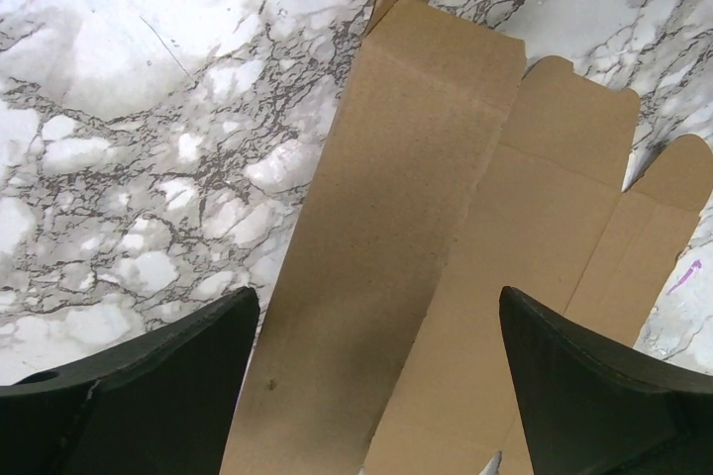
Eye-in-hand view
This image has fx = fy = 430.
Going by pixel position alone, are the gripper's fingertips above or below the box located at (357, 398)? above
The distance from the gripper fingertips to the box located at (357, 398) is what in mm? ~34 mm
